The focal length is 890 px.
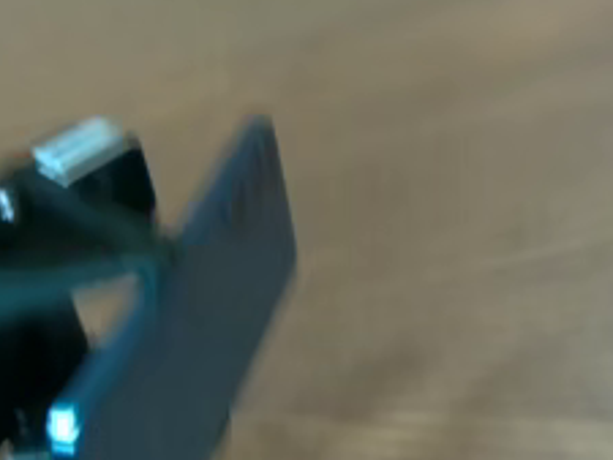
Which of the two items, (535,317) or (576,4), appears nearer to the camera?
(535,317)

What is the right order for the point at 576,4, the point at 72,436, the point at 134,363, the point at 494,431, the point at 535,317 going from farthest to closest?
the point at 576,4 → the point at 535,317 → the point at 494,431 → the point at 134,363 → the point at 72,436

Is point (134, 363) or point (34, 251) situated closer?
point (134, 363)

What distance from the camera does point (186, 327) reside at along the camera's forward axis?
268 millimetres

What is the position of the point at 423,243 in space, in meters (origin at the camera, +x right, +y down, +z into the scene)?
(0.072, 0.009, 0.547)

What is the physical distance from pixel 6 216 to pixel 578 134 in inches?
14.31

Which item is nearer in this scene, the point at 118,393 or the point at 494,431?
the point at 118,393

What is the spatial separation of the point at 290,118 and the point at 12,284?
489 millimetres

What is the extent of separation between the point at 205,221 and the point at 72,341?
10.0cm

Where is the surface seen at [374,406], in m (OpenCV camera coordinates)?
(0.038, 0.099, 0.489)

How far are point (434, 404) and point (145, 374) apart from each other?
0.832 ft

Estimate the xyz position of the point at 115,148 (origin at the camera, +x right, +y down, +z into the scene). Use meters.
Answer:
(-0.077, -0.033, 0.361)

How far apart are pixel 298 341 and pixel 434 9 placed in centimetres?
30.4

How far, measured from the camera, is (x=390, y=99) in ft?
2.169

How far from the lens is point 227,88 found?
819mm

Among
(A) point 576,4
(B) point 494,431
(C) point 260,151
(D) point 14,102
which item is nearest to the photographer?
(C) point 260,151

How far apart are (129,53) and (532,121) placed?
0.472 meters

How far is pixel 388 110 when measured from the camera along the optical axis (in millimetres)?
654

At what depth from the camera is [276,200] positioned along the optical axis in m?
0.329

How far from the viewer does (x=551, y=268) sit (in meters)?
0.479

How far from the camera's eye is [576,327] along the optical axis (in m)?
0.446

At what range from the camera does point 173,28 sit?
0.840 metres

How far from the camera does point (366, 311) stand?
1.770ft
